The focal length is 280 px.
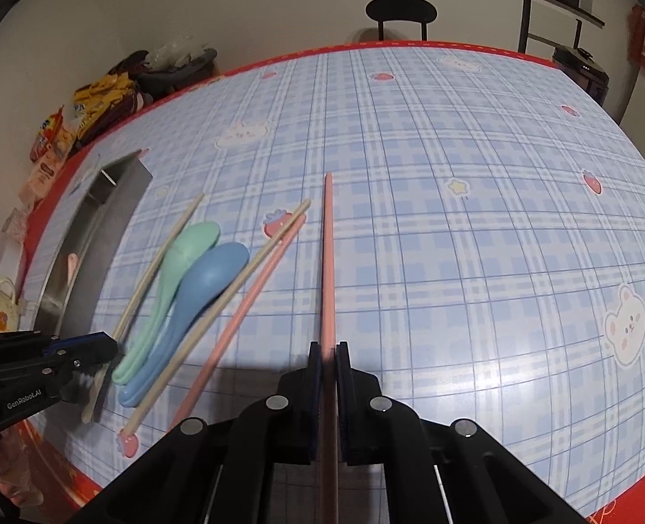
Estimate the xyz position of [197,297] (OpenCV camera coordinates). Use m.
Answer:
(-0.081, 0.022, 0.167)

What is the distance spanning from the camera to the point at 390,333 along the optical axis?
147 millimetres

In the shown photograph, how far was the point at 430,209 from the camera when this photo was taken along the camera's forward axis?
18.0 centimetres

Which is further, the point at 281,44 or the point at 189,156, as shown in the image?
the point at 281,44

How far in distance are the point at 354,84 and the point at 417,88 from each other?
0.076 meters

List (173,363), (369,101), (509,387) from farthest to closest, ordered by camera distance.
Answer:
(369,101) → (173,363) → (509,387)

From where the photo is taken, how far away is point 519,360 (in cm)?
12.1

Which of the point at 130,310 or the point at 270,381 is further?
the point at 130,310

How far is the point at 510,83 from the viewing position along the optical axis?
25.6cm

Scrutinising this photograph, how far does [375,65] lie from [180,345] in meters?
0.403

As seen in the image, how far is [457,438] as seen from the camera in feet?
0.186

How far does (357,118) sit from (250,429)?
0.269 metres

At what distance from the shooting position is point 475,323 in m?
0.138

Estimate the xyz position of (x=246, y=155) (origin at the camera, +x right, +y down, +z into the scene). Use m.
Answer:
(-0.074, -0.106, 0.253)

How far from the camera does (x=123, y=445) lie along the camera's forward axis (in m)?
0.136

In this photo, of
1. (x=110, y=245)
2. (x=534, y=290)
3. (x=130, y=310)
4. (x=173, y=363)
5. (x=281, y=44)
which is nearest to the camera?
(x=534, y=290)

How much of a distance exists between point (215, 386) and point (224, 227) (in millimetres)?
121

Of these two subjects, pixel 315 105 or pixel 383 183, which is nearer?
pixel 383 183

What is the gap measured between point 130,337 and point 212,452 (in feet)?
0.575

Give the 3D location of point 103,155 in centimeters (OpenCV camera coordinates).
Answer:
(-44.3, -22.4, 40.1)

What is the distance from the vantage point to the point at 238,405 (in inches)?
5.58

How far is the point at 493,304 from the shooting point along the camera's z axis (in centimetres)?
14.0

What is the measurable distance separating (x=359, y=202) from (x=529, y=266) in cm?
12.8
